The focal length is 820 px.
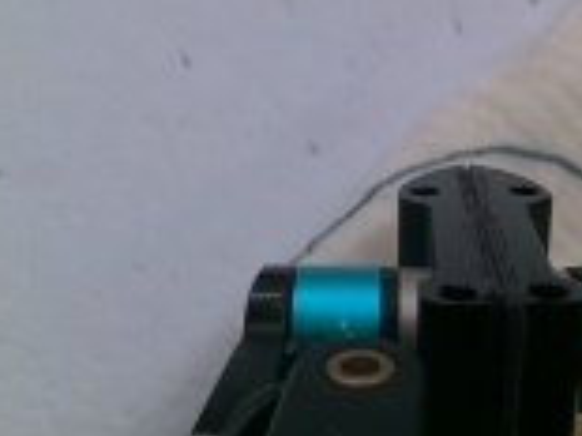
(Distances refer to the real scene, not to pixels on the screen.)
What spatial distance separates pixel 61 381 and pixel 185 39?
6.9 centimetres

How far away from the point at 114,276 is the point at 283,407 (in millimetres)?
72

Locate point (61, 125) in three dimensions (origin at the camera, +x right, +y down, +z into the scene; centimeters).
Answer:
(-4.0, -1.7, 15.0)

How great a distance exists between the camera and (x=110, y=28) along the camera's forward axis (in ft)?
0.530

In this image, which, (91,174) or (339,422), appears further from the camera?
(91,174)

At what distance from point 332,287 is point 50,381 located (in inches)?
2.27

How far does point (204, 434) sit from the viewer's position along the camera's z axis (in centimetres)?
7.4

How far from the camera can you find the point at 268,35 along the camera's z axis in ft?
0.517

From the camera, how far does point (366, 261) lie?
13.0cm

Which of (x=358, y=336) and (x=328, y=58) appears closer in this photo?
(x=358, y=336)

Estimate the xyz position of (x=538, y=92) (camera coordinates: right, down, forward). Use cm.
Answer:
(4.6, -2.3, 14.5)

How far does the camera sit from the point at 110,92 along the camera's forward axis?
0.503 ft

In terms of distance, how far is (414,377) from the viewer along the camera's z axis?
7.1 centimetres

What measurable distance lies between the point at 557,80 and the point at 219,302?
0.241 feet

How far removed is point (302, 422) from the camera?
6.5 cm

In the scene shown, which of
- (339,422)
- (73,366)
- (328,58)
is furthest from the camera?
(328,58)

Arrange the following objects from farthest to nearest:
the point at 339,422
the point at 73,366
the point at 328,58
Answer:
1. the point at 328,58
2. the point at 73,366
3. the point at 339,422

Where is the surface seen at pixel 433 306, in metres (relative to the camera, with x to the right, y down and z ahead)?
(0.014, 0.009, 0.078)

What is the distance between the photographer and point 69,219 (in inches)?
5.49

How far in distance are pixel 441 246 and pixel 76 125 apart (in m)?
0.084

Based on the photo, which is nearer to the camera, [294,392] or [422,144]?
[294,392]

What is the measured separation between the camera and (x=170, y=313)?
0.129m

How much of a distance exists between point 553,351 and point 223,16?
106 mm
